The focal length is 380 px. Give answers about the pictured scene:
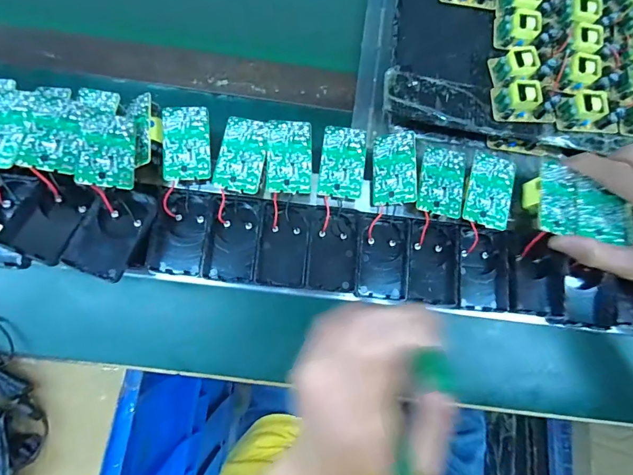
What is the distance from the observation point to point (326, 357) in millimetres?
238

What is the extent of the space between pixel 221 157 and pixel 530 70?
315 millimetres

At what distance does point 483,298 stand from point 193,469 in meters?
0.623

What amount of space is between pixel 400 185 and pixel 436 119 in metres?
0.112

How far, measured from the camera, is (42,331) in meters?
0.380

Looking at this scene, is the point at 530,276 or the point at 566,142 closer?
the point at 530,276

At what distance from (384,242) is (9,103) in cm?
31.8

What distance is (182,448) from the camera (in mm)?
650

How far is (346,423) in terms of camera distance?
218 mm

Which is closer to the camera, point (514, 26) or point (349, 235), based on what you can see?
point (349, 235)

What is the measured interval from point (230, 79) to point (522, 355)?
436mm

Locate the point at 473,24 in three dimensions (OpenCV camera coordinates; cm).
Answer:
(17.1, -23.2, 40.1)

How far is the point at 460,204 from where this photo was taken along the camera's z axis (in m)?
0.314

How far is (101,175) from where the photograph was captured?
0.282 meters

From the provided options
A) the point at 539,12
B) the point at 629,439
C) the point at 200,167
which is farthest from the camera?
the point at 629,439

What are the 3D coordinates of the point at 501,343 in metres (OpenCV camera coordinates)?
(0.195, 0.110, 0.403)

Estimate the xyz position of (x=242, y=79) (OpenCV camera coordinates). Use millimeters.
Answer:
(-83, -179, 424)

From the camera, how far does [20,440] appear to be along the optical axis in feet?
1.216

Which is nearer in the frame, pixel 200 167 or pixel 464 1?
pixel 200 167

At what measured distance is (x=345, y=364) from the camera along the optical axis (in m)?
0.230

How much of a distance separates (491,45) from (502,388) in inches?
14.02

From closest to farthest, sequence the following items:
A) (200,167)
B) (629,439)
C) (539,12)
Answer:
1. (200,167)
2. (539,12)
3. (629,439)

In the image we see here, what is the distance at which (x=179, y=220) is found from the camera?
1.106 ft
